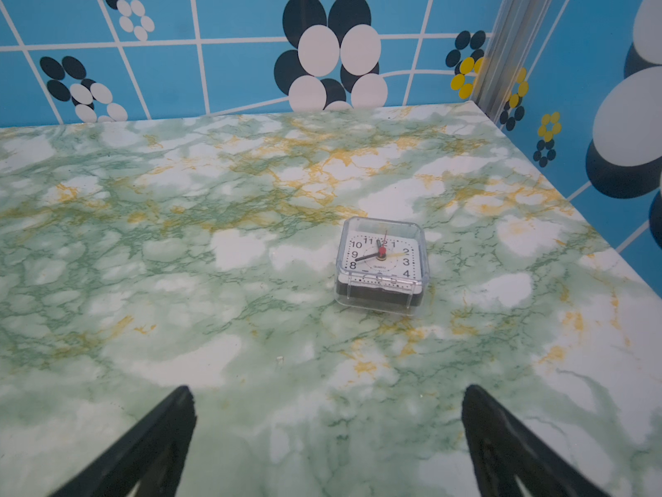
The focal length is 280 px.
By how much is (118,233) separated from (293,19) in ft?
1.033

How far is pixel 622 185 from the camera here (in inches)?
11.71

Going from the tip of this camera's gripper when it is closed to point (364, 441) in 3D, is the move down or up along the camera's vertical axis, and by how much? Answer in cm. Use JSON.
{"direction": "down", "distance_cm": 4.7}

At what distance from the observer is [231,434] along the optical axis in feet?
0.480

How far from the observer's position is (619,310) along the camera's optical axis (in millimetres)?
214

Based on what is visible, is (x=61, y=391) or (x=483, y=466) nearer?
(x=483, y=466)

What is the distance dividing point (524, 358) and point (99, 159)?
16.58 inches

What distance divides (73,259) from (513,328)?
328mm

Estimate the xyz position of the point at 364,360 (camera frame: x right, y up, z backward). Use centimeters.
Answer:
(2.0, -6.5, -17.6)

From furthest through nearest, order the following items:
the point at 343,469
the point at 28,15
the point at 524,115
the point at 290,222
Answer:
1. the point at 524,115
2. the point at 28,15
3. the point at 290,222
4. the point at 343,469

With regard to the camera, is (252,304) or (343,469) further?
(252,304)

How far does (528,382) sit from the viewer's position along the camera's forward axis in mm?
178

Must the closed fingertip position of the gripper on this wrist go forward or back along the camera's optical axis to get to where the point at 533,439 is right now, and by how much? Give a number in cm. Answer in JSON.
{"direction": "back", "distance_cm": 2.2}

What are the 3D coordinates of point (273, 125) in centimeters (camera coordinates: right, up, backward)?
(-7.4, 14.7, -34.8)

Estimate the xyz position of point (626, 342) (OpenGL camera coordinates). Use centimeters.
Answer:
(19.7, -5.9, -19.9)

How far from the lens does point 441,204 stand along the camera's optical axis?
27.4cm

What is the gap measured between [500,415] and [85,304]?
0.242m

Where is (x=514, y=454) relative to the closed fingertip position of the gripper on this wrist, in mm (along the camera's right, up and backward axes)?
(52, 0, 22)

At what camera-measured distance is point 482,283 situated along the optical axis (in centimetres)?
21.9

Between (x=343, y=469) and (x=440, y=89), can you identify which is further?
(x=440, y=89)

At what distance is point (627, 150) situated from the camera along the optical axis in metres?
0.290

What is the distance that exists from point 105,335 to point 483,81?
1.789ft

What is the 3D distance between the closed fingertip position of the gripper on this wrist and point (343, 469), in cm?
7.4

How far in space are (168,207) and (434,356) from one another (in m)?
0.247

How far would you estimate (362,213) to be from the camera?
26.0 centimetres

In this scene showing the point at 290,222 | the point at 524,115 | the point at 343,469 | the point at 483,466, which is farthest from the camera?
the point at 524,115

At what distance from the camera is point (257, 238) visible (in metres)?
0.231
